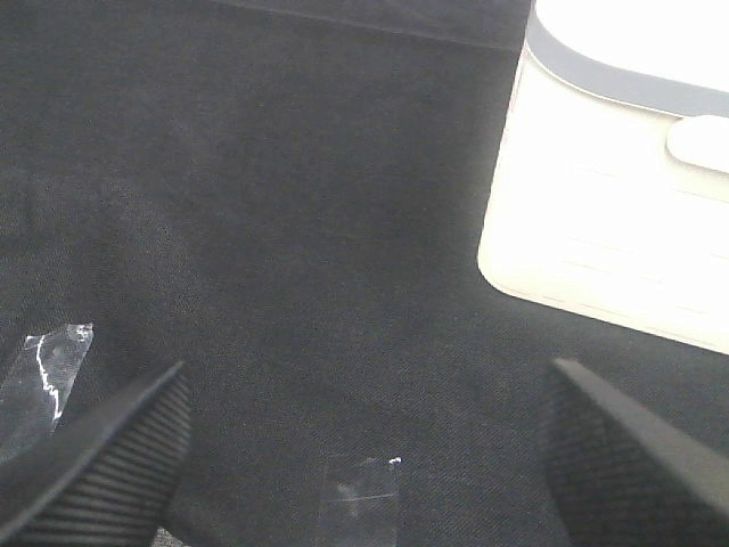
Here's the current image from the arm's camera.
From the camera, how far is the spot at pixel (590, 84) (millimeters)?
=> 277 millimeters
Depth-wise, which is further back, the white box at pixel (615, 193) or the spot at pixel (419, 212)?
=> the spot at pixel (419, 212)
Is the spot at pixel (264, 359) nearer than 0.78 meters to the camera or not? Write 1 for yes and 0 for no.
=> 1
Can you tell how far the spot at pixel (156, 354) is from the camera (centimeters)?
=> 39.1 centimeters
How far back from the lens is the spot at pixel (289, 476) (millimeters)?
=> 349 millimeters
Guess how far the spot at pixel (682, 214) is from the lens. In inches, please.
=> 12.7 inches
